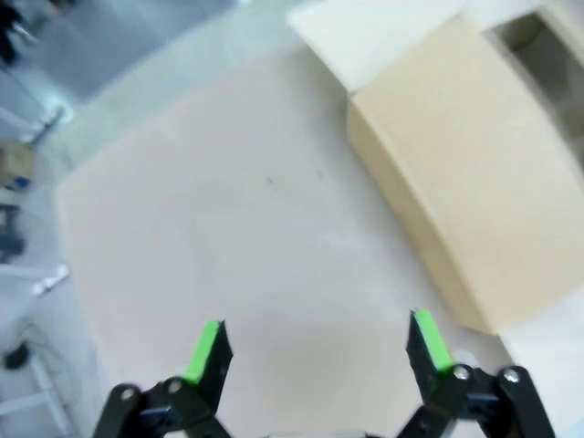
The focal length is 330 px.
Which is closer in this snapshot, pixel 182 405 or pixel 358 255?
pixel 182 405

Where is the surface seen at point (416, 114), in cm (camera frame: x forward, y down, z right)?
(24.7, -9.9, 9.7)

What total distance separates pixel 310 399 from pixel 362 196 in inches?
9.38

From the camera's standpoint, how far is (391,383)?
33.7cm

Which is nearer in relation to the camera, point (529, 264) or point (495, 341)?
point (529, 264)

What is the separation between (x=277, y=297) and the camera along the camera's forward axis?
362 millimetres

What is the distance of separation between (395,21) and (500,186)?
19.8cm

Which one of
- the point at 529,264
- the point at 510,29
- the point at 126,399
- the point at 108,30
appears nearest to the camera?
the point at 126,399

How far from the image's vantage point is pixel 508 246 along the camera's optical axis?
22.9cm

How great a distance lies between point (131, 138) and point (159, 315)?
0.805 ft

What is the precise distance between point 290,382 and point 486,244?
25.3 centimetres

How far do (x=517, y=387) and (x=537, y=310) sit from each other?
0.194 meters

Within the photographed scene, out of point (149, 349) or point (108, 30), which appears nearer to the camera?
point (149, 349)

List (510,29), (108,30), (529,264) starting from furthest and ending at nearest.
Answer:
(108,30) > (510,29) > (529,264)

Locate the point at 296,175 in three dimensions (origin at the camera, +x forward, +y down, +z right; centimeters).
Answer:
(37.6, -6.9, -0.3)

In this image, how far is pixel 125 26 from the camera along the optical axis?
1396mm

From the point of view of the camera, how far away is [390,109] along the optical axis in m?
0.258

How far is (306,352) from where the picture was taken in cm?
35.2

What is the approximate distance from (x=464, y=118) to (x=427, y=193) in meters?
0.069

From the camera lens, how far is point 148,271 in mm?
383

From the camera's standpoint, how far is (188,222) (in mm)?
384

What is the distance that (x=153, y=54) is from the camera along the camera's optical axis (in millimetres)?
1459

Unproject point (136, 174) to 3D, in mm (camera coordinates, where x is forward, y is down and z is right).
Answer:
(401, -82, -217)
